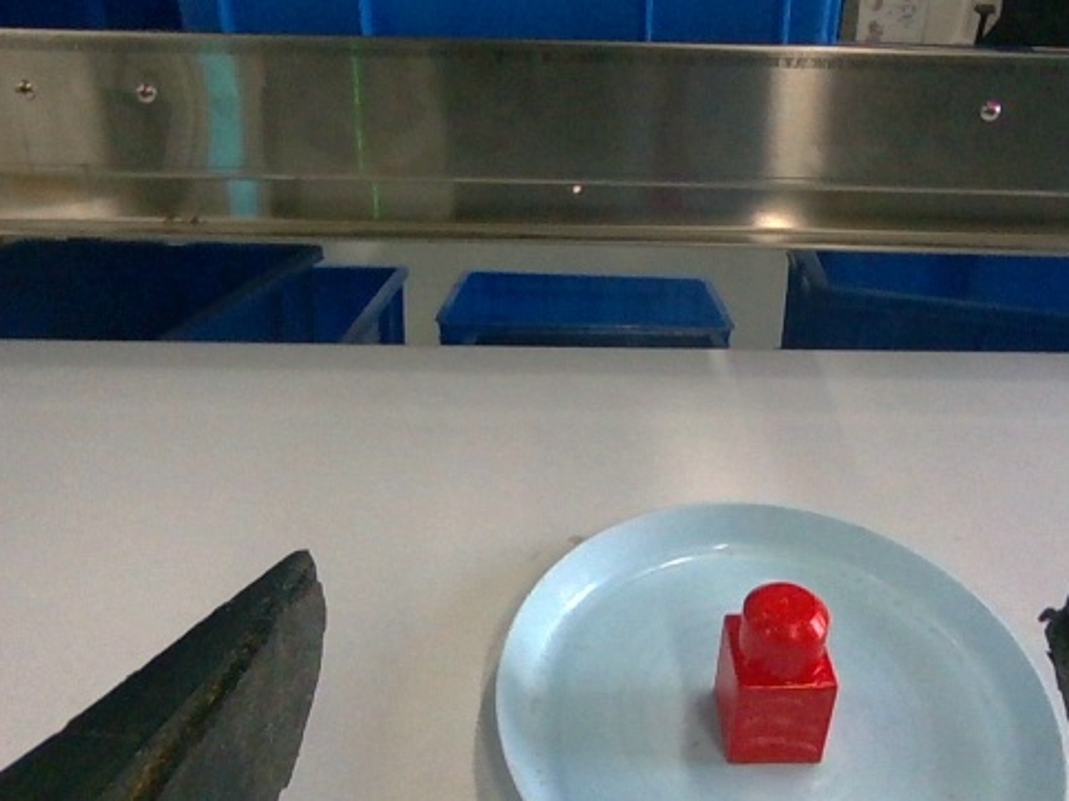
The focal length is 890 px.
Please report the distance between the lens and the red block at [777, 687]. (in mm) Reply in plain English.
The estimated depth of the red block at [777, 687] from the camera is 276 mm.
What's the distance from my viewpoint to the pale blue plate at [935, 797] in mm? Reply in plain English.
The pale blue plate at [935, 797] is at a depth of 283 mm.
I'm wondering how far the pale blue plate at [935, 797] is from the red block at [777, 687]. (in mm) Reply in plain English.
The real-world distance between the red block at [777, 687] and the pale blue plate at [935, 797] is approximately 65 mm.
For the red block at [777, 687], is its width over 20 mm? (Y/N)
Y
